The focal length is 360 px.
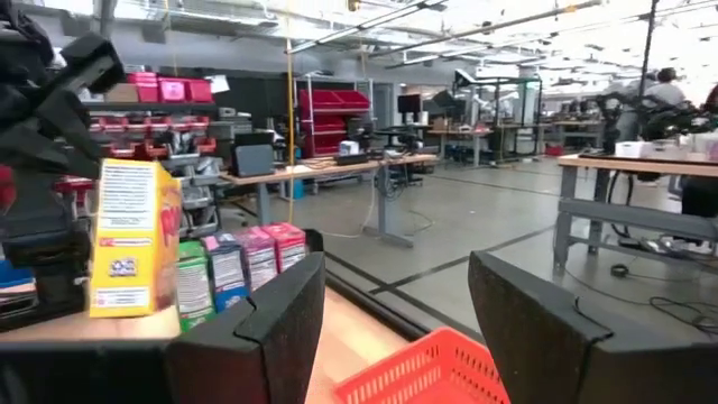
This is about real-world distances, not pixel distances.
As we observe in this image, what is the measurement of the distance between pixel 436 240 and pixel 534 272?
2.972 feet

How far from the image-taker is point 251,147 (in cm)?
224.3

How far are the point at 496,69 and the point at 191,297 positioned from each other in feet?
20.460

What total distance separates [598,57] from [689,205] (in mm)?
3807

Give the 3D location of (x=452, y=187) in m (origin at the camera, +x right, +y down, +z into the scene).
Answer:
(1.329, -0.240, 5.234)

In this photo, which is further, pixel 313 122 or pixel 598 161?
pixel 313 122

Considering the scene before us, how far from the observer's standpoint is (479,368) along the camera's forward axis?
353 millimetres

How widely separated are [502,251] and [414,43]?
392.4 centimetres

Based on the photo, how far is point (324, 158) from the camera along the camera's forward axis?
3.021m

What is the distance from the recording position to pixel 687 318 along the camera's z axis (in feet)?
6.503

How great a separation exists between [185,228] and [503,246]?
2455 mm

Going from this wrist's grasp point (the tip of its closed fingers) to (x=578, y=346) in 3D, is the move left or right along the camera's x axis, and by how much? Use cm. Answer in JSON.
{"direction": "right", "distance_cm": 2.6}

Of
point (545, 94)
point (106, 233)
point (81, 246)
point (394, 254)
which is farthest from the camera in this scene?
point (545, 94)

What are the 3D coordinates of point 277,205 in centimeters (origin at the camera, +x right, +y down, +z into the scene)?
(-97.0, 1.6, 424.7)

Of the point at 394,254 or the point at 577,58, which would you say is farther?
the point at 577,58

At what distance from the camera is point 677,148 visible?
2.036 meters

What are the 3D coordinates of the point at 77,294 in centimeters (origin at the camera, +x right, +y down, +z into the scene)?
(-44.0, 14.0, 55.8)

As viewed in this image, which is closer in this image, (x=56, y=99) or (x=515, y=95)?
(x=56, y=99)

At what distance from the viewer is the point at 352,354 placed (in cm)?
43.7

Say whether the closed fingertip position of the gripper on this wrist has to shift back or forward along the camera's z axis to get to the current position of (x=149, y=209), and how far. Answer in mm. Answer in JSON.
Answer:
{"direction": "forward", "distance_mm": 170}

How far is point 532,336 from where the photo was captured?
0.238ft

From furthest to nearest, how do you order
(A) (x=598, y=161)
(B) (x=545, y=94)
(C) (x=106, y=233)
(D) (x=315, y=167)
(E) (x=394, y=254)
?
(B) (x=545, y=94)
(E) (x=394, y=254)
(D) (x=315, y=167)
(A) (x=598, y=161)
(C) (x=106, y=233)

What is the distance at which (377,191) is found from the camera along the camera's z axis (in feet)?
10.625

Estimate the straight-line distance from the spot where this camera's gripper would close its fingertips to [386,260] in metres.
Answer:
2.809

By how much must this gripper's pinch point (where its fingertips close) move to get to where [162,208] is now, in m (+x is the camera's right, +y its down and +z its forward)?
(-0.171, -0.016, 0.183)

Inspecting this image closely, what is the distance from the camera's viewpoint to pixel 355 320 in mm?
511

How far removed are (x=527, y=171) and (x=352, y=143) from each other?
4.133 metres
